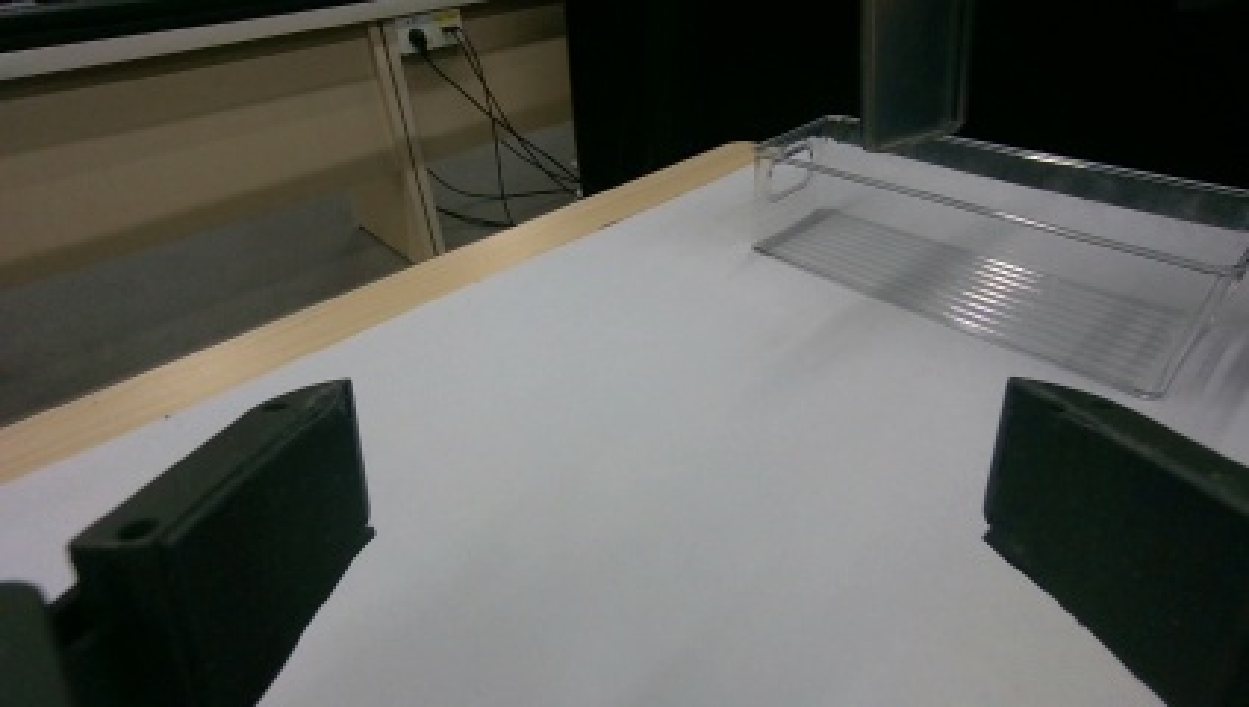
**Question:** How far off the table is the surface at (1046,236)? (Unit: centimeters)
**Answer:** around 7.0 centimetres

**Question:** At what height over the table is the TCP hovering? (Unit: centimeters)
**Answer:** around 14.4 centimetres

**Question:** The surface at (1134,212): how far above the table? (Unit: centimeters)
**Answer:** around 6.1 centimetres

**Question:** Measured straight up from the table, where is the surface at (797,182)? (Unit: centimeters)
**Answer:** around 5.3 centimetres

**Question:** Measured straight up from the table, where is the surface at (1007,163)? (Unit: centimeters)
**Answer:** around 7.2 centimetres

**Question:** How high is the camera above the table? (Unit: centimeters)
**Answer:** around 21.6 centimetres

